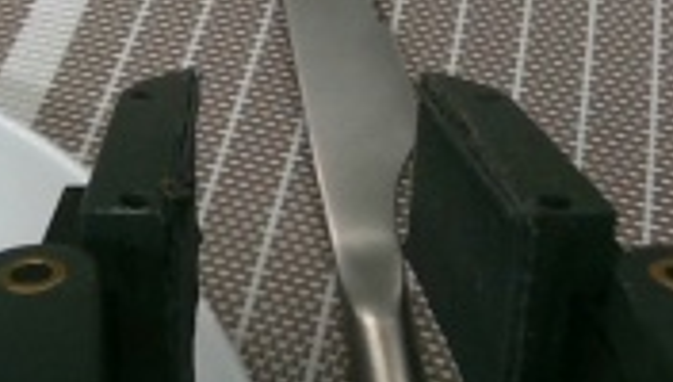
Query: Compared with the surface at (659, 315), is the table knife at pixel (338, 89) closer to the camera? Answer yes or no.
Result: no
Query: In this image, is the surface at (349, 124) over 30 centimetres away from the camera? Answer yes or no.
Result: no
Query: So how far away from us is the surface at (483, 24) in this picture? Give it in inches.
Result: 6.7 inches
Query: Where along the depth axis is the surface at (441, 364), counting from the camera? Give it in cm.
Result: 12.8 centimetres
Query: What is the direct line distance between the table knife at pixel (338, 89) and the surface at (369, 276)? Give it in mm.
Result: 40 millimetres
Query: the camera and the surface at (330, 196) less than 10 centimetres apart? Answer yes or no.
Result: no
